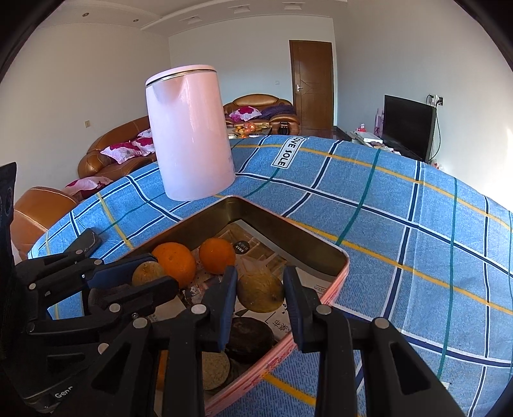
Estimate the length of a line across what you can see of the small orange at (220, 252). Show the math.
Actual span ≈ 3.3 cm
Edges: (202, 263), (232, 246)
Span in pixels = √((232 − 202)² + (263 − 246)²) = 34 px
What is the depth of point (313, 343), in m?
0.065
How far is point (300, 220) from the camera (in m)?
0.245
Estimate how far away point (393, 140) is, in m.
1.406
